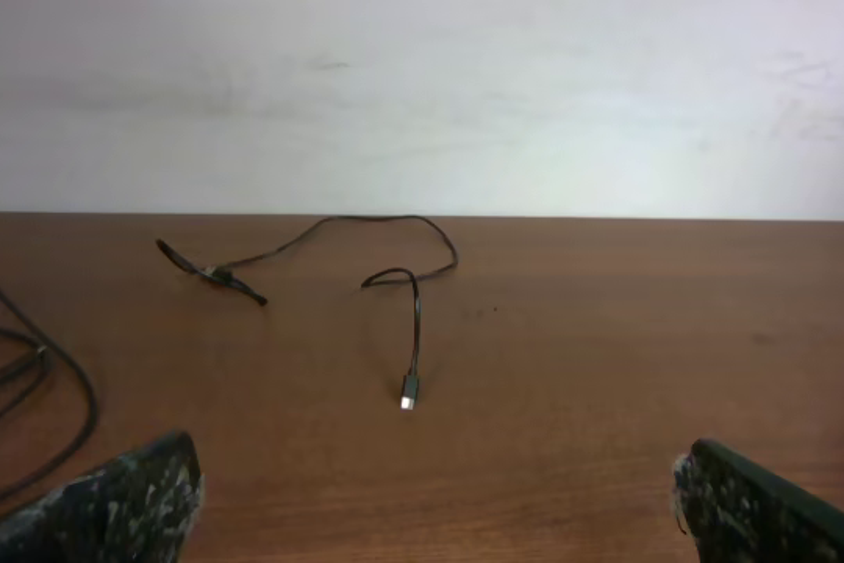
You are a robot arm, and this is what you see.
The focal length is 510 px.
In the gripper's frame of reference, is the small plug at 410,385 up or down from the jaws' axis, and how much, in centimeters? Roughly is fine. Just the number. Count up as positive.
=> -15
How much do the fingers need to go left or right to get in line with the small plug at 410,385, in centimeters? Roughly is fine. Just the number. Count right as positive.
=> -3
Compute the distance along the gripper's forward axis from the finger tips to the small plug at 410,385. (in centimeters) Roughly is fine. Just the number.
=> 22
